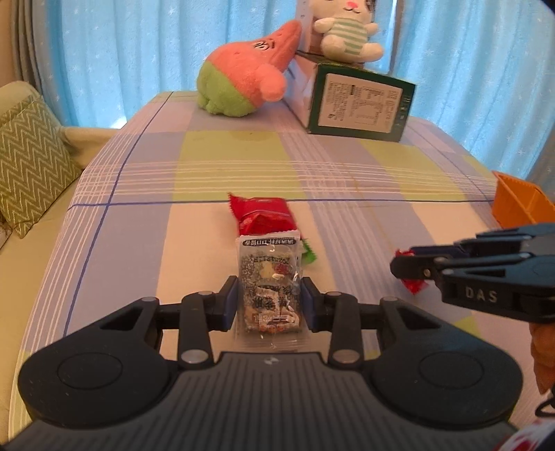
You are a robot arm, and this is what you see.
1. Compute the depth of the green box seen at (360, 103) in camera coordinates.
15.6 inches, roughly.
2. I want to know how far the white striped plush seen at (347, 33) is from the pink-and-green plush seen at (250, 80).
Just about 7.3 inches.
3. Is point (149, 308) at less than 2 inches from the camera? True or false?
false
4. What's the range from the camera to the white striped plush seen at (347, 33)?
Roughly 13.1 inches from the viewpoint.
